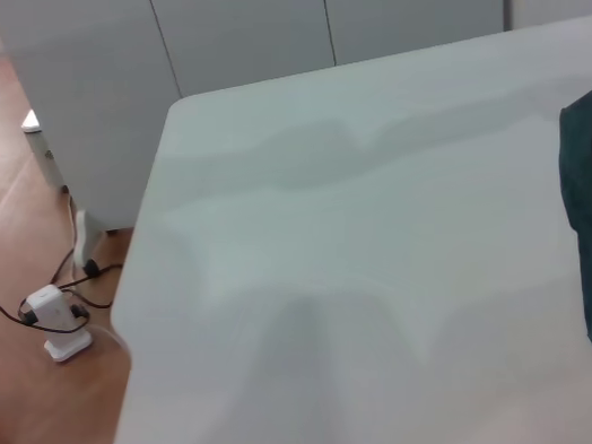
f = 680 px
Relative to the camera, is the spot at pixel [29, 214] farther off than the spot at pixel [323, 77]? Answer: Yes
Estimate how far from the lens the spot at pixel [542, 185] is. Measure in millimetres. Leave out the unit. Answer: 498
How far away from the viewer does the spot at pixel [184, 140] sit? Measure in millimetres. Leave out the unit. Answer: 651
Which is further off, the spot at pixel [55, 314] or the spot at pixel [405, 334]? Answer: spot at pixel [55, 314]
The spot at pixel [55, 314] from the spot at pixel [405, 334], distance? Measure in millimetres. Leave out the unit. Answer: 1163
